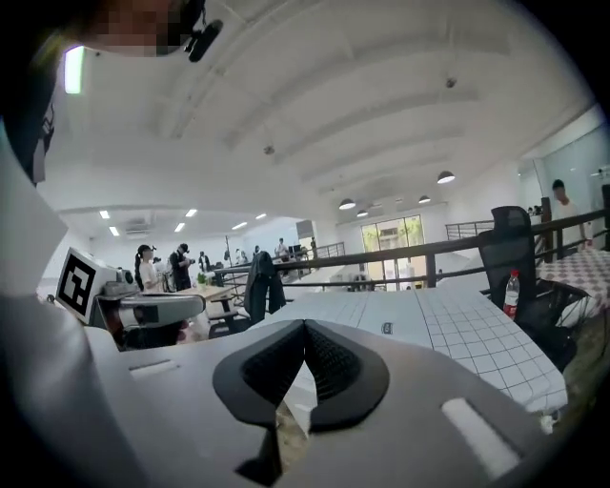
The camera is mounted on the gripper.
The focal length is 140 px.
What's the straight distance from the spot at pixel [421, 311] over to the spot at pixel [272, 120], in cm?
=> around 327.4 centimeters
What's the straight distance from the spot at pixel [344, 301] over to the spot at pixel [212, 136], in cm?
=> around 337.9 centimeters
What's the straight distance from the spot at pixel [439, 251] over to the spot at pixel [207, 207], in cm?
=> around 311.1 centimeters
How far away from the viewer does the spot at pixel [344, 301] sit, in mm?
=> around 873 millimeters
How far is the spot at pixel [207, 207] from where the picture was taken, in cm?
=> around 222.8 centimeters
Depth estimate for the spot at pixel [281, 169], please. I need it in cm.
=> around 369.9 centimeters
